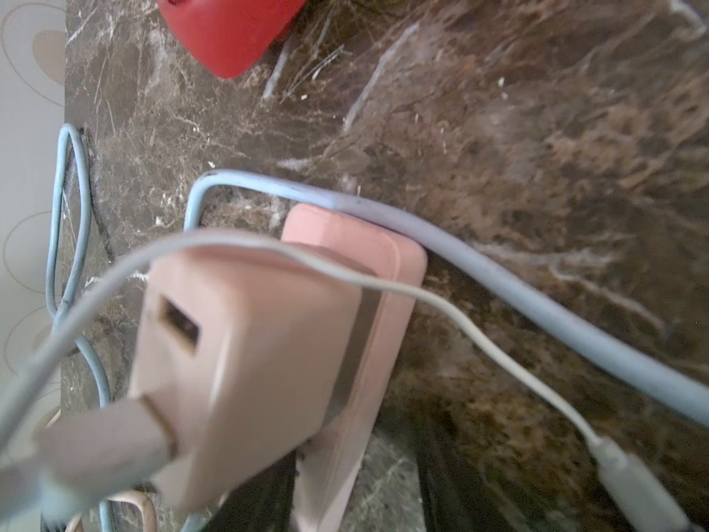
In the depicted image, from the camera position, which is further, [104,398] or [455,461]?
[104,398]

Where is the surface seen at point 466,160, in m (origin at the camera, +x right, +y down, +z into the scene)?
(0.035, -0.031, 0.093)

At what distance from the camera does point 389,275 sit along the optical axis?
3.20 inches

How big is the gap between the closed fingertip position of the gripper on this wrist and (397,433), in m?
0.02

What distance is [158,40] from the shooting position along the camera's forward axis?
20.3cm

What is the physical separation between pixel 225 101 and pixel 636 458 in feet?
0.69

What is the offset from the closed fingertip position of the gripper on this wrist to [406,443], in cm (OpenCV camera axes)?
(1.7, 0.9, 1.1)

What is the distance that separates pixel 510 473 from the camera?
88 millimetres

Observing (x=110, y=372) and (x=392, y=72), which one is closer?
(x=392, y=72)

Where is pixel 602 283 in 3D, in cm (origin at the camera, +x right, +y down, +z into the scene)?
(6.3, 0.4, 7.5)

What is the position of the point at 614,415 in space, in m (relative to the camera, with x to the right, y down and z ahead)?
(0.066, 0.035, 0.075)

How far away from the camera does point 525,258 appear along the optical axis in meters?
0.09

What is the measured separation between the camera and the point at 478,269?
0.09 m

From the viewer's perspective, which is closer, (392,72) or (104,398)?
(392,72)

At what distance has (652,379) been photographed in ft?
0.21

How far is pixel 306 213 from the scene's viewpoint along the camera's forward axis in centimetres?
9.5

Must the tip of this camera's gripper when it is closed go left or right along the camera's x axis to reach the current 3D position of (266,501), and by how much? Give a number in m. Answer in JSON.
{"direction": "left", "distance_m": 0.021}

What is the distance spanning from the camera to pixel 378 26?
4.30 inches

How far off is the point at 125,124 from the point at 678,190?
1.040 ft

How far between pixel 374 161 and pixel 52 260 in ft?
1.44

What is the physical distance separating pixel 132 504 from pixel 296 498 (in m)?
0.24

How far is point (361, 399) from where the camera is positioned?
89 mm

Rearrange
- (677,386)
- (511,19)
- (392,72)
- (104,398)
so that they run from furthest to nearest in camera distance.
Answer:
(104,398), (392,72), (511,19), (677,386)

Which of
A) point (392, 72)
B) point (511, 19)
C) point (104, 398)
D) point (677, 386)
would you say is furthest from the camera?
point (104, 398)

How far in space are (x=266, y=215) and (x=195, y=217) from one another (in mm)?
57

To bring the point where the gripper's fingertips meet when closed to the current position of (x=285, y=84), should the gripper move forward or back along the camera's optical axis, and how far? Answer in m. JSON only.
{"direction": "forward", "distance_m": 0.041}

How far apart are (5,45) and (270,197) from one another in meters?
0.44
